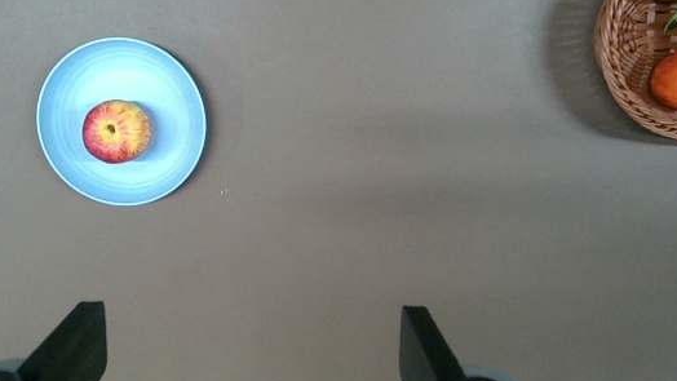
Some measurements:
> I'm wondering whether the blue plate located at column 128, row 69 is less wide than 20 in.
Yes
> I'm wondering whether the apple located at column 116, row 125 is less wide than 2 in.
No
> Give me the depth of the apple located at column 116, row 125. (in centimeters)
It's about 54.9 cm away.
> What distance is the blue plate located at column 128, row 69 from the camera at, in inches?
The camera is 23.4 in from the blue plate located at column 128, row 69.
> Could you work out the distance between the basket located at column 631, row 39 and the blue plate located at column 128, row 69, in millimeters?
Best guess: 601 mm.
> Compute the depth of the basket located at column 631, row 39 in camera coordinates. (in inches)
It's 23.4 in away.
